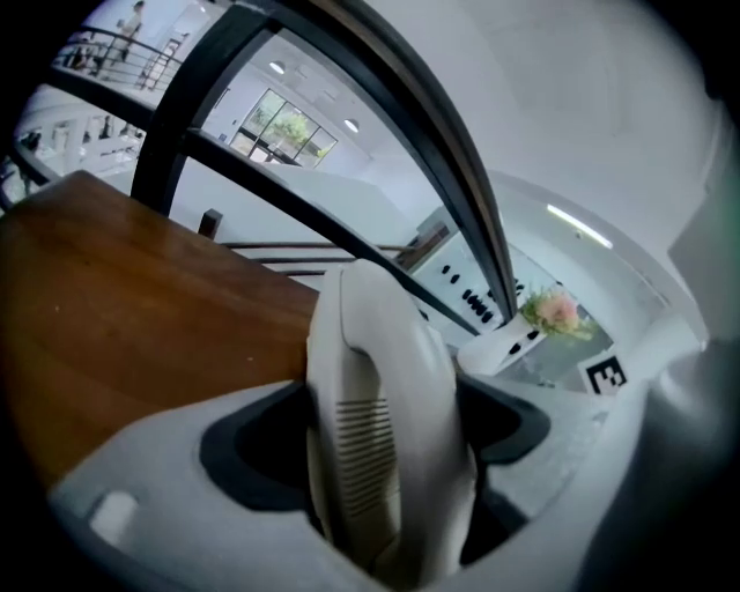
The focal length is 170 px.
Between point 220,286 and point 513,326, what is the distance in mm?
713

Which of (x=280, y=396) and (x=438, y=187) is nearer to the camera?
(x=280, y=396)

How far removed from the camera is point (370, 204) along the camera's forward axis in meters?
1.894

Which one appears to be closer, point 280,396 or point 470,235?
point 280,396

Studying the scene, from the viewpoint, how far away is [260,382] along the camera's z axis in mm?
123

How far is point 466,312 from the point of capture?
4.002 meters

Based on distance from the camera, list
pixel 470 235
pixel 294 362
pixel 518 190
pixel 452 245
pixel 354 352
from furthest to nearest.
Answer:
1. pixel 452 245
2. pixel 518 190
3. pixel 470 235
4. pixel 294 362
5. pixel 354 352

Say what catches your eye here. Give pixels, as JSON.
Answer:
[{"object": "ribbed white handset", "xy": [383, 429]}]

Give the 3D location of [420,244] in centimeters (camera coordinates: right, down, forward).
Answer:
(73.8, -82.0, 270.7)

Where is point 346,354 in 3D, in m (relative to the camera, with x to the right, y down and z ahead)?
(-0.014, 0.030, 0.084)

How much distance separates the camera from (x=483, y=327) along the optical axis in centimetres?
361.1

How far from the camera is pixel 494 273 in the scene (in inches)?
20.31

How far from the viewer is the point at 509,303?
0.724 metres

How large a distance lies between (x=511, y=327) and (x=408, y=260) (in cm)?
242.1

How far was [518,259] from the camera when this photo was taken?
3451mm

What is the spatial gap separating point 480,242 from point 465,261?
15.220ft

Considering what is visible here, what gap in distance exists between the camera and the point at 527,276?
10.538 feet
